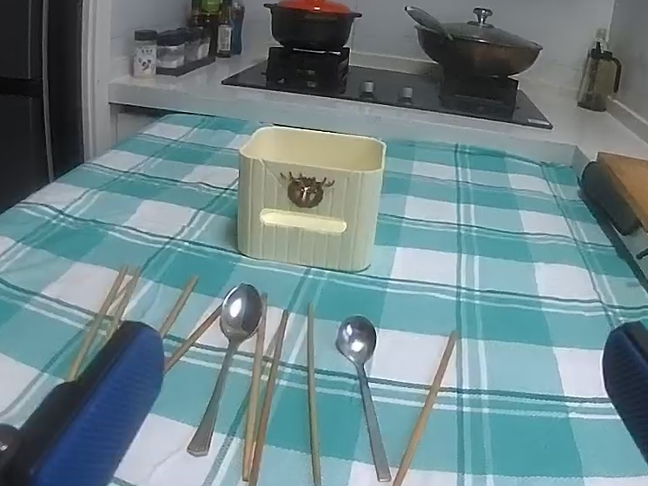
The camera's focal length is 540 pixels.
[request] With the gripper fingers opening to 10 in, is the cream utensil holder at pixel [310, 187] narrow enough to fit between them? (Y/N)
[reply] Y
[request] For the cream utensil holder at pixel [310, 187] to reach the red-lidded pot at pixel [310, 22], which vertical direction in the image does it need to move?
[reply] up
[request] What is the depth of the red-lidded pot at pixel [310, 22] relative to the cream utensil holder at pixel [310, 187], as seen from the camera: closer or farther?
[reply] farther
